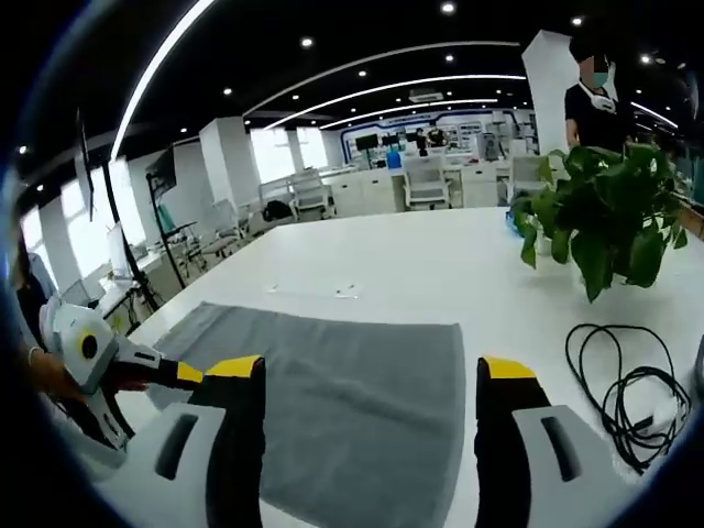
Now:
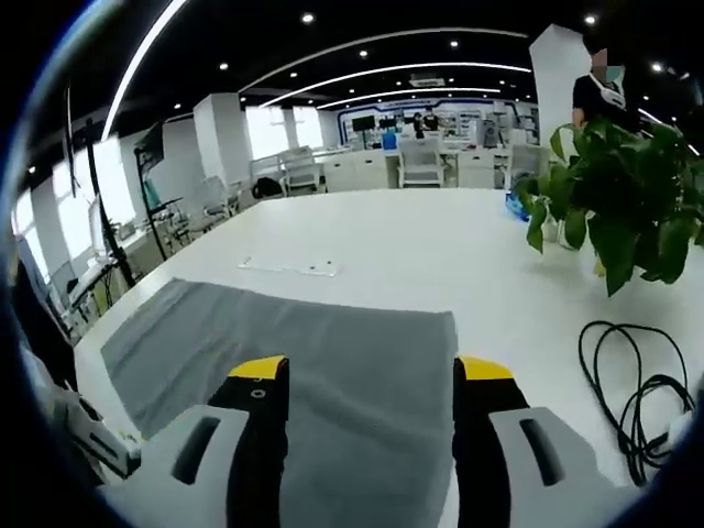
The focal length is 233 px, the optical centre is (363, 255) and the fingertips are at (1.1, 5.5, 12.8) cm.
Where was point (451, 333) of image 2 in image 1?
[458, 342]
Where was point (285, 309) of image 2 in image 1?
[319, 328]
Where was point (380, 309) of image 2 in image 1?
[399, 324]
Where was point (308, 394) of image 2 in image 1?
[347, 395]
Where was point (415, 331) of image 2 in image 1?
[429, 341]
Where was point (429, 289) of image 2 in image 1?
[439, 306]
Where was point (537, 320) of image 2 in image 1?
[530, 325]
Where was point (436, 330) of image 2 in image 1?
[445, 340]
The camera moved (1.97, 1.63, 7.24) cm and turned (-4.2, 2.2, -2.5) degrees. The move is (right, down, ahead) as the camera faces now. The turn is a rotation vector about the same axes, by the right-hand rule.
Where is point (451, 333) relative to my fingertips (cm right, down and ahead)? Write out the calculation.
Same point in image 1: (458, 342)
Lens distortion: too large to triangulate
Depth: about 26.3 cm
Right of the camera: about 10.8 cm
Down from the camera: about 9.7 cm
Offset = (right, down, depth) - fingertips = (10.8, 9.7, 26.3) - (1.1, 5.5, 12.8) = (9.7, 4.2, 13.5) cm
Is that point where the fingertips would close? no
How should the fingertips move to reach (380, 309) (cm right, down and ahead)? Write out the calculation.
Same point in image 1: (399, 324)
Lens distortion: small
Corrected for the turn = (399, 324) rotated by (4.2, -2.2, 2.5) degrees = (387, 307)
Disparity in x = 387 - 380 = 7 px, too small to triangulate
Depth: about 32.3 cm
Right of the camera = (x - centre x) * depth / focal length = (380 - 363) * 32.3 / 233 = 2.4 cm
Down from the camera = (y - centre y) * depth / focal length = (309 - 255) * 32.3 / 233 = 7.5 cm
Offset = (right, down, depth) - fingertips = (2.4, 7.5, 32.3) - (1.1, 5.5, 12.8) = (1.3, 2.0, 19.5) cm
Is that point where the fingertips would close? no
